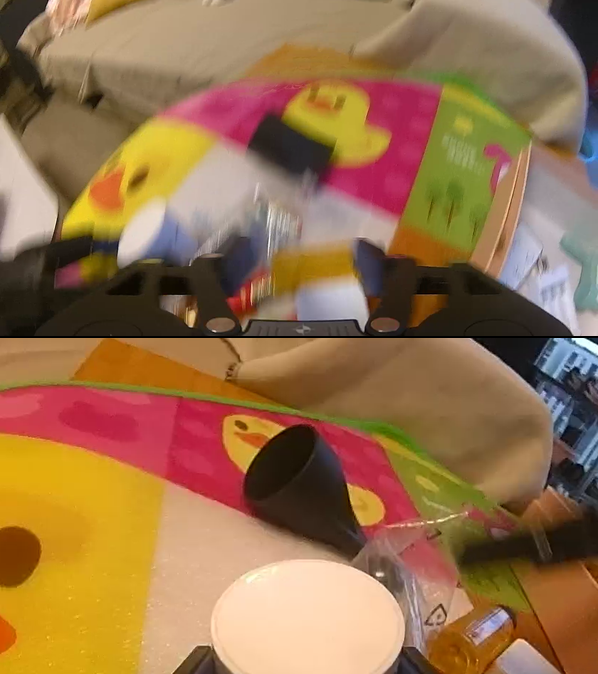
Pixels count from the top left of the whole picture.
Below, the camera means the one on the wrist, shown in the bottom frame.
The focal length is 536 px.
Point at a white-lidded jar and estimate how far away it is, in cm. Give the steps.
Location: (308, 664)
Endpoints: (215, 664), (398, 664)
Apparent span = 398 - 215 = 183 px
True span ~ 4.3 cm
Depth = focal length * true span / apparent span = 536 * 4.3 / 183 = 12.6 cm
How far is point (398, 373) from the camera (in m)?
0.48
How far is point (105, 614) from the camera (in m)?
0.16
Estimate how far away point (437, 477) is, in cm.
48.8
